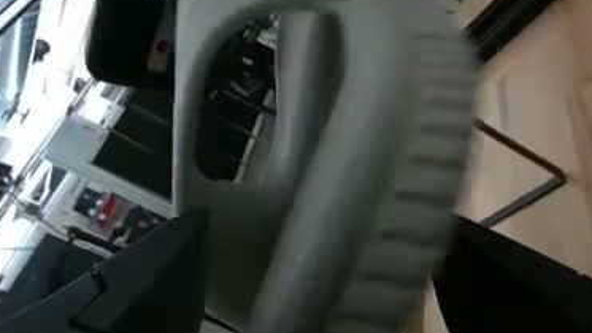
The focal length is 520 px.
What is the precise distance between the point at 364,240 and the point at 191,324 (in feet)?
0.109

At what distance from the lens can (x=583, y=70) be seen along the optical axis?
478mm

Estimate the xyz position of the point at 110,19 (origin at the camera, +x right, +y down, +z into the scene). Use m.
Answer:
(-0.080, -0.063, 0.214)

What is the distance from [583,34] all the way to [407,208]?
0.501m

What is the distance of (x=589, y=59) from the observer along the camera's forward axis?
0.477m

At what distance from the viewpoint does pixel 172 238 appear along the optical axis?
0.087 m

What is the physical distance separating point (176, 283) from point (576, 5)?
56.5cm

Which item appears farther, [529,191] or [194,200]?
[529,191]

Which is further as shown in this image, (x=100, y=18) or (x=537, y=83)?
(x=537, y=83)

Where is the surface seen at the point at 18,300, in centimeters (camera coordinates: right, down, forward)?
(-145.1, 69.9, 264.6)

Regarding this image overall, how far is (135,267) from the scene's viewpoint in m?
0.076

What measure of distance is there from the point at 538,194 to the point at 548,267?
42.2cm

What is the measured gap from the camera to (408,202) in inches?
3.51

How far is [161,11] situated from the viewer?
0.715 feet

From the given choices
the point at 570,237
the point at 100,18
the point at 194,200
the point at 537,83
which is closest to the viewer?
the point at 194,200

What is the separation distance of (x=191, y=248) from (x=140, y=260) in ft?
0.036

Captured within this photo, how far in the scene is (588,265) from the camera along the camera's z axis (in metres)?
0.391

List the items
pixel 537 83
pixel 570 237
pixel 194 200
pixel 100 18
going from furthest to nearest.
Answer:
1. pixel 537 83
2. pixel 570 237
3. pixel 100 18
4. pixel 194 200

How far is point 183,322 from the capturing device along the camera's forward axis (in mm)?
85

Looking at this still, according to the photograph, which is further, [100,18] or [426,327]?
[426,327]

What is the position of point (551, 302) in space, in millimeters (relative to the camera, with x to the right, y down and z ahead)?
(33, 17, 69)

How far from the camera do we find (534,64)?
549mm
